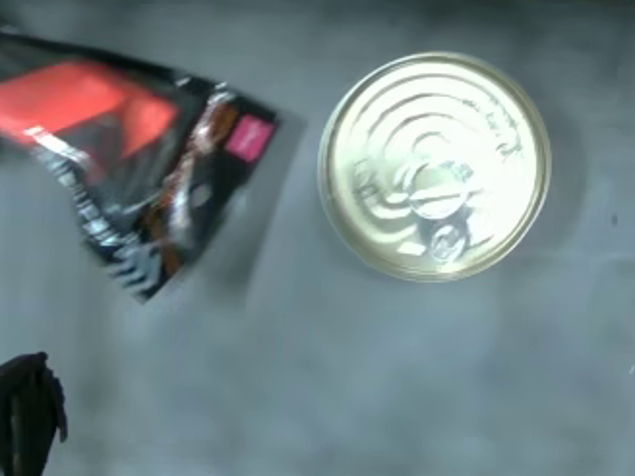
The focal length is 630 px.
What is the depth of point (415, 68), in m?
0.208
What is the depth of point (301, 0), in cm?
23.1
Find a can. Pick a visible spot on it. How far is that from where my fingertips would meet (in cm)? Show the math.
Where the fingertips would meet: at (364, 390), depth ≈ 9.5 cm
Can: at (436, 144), depth ≈ 20.9 cm
Ahead = object depth - fingertip depth = 20.9 - 9.5 = 11.4 cm
Right of the fingertips ≈ 2.3 cm
Down from the fingertips ≈ -4.2 cm
Total distance = √(ahead² + right² + down²) = √(11.4² + 2.3² + (-4.2)²) = 12.4 cm
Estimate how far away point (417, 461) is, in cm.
25.3
